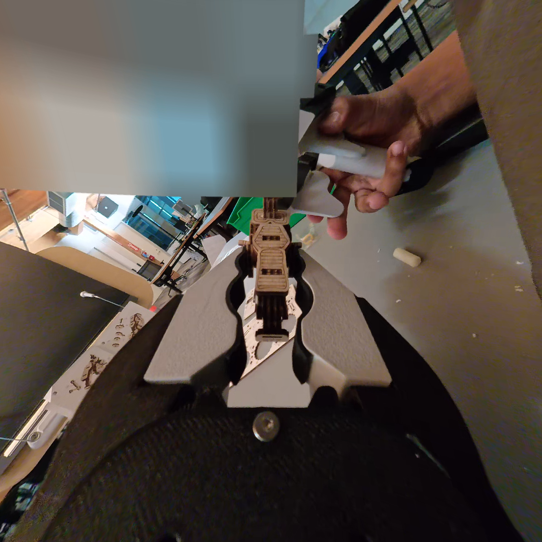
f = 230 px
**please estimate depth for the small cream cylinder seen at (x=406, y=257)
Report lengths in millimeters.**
201mm

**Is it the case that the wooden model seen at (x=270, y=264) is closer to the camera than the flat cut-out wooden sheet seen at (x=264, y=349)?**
Yep

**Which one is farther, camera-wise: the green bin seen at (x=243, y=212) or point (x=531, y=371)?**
The green bin seen at (x=243, y=212)

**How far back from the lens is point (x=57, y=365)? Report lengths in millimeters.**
353mm

